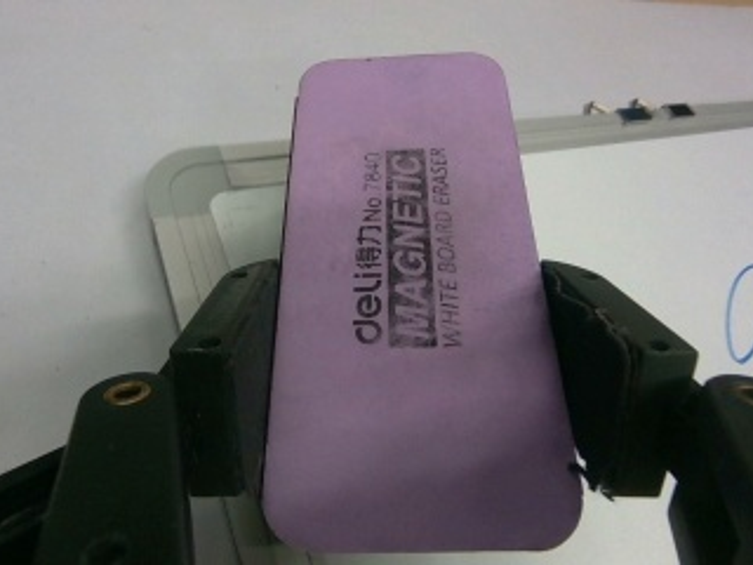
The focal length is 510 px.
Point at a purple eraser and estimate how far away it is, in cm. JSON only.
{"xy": [420, 448], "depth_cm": 7.8}
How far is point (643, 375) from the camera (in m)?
0.066
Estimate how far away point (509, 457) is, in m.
0.078
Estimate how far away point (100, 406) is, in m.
0.063
